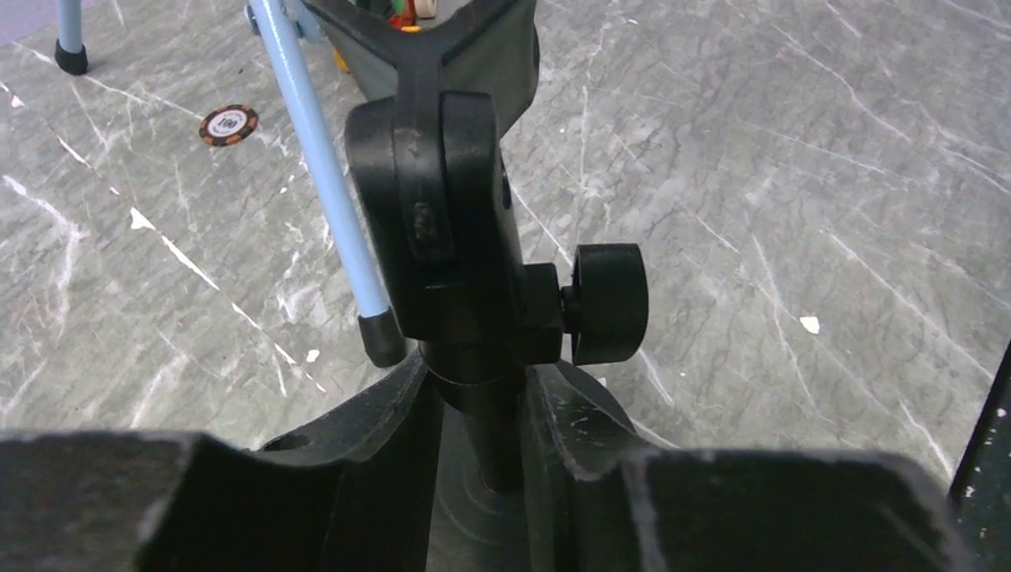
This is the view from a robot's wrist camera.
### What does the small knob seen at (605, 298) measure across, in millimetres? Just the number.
18

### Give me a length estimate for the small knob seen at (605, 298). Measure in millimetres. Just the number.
26

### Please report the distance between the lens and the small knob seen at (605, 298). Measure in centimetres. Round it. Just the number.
11

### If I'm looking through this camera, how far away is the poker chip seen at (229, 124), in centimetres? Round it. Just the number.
35

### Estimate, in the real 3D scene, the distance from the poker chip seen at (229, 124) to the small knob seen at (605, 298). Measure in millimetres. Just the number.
345

